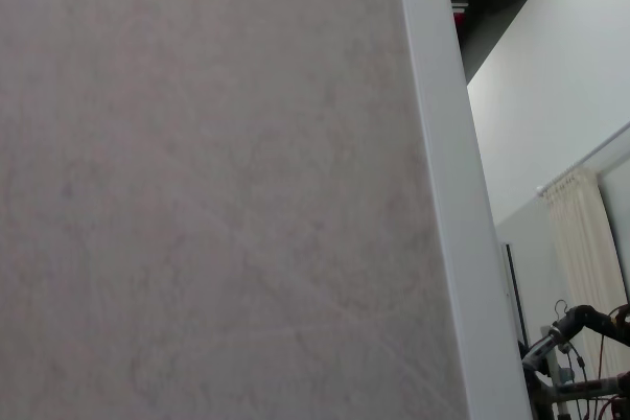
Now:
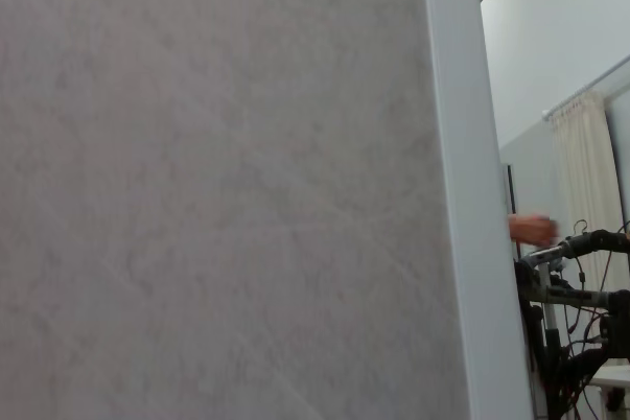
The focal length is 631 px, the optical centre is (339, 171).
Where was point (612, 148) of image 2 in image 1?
[609, 223]
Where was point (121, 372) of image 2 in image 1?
out of view
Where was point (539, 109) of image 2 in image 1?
[533, 186]
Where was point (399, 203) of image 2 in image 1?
[402, 299]
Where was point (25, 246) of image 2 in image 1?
[28, 358]
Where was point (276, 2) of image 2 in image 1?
[275, 106]
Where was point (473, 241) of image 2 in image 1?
[479, 336]
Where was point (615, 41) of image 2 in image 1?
[603, 118]
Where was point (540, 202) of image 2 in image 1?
[542, 279]
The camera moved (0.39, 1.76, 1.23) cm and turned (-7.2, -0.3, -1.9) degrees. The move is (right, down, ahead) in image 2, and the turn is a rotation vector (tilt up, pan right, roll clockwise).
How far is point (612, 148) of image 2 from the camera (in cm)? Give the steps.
Match in image 1: (609, 223)
Lens distortion: small
Without the rotation = (609, 223) rotated by (7.2, 0.3, 1.9) degrees = (611, 153)
Parallax in y = 153 - 148 = 5 px, too small to triangulate
Estimated depth ≈ 334.2 cm
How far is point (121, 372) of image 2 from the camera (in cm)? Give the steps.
Match in image 1: out of view, so can't triangulate
Estimated depth ≈ 56.6 cm
